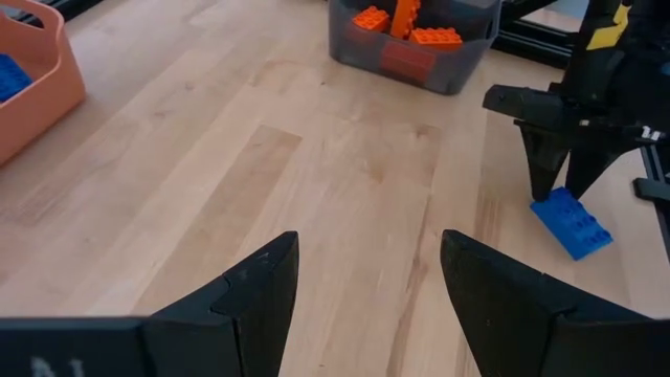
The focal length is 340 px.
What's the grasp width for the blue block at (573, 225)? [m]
0.035 metres
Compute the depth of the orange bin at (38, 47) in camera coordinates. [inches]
13.4 inches
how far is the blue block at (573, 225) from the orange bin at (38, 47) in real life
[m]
0.548 metres
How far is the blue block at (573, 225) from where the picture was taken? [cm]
30.7 centimetres
